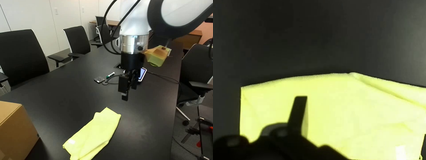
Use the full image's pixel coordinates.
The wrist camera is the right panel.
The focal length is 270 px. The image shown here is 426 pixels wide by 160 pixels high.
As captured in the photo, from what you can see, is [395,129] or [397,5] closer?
[397,5]

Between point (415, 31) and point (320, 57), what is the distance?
182mm

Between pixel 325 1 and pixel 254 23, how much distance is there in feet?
0.423

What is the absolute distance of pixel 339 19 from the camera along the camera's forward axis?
19.06 inches

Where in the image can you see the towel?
(351, 111)

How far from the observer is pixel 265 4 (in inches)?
18.59

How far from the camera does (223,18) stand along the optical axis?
0.477 metres

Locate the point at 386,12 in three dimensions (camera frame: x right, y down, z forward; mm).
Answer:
(121, -121, 484)

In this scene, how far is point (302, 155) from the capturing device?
96 millimetres

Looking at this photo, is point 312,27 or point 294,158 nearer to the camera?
point 294,158

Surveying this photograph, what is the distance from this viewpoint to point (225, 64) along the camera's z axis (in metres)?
0.499

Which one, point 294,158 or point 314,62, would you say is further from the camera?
point 314,62

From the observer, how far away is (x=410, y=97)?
528 mm

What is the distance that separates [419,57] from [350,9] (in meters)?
0.160

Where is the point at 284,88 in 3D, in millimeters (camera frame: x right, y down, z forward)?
(-63, 16, 513)

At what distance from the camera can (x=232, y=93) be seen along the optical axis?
0.515m

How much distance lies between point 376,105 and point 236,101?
10.37 inches

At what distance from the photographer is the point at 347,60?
0.506 m
